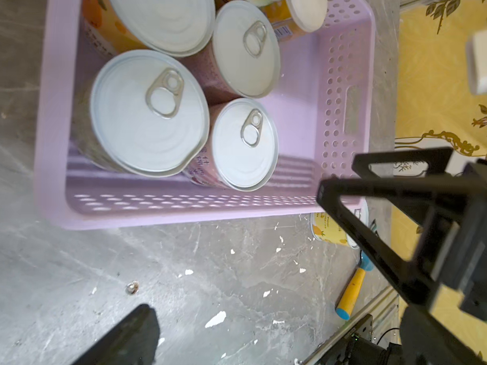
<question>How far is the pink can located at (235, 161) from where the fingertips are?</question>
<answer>5.6 in</answer>
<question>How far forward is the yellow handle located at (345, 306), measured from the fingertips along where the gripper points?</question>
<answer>10.3 in</answer>
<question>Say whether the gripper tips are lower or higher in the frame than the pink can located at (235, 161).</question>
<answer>lower</answer>
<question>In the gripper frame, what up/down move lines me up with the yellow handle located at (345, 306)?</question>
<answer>down by 13.2 in</answer>
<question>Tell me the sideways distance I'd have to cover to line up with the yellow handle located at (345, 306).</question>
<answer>right by 5.1 in</answer>
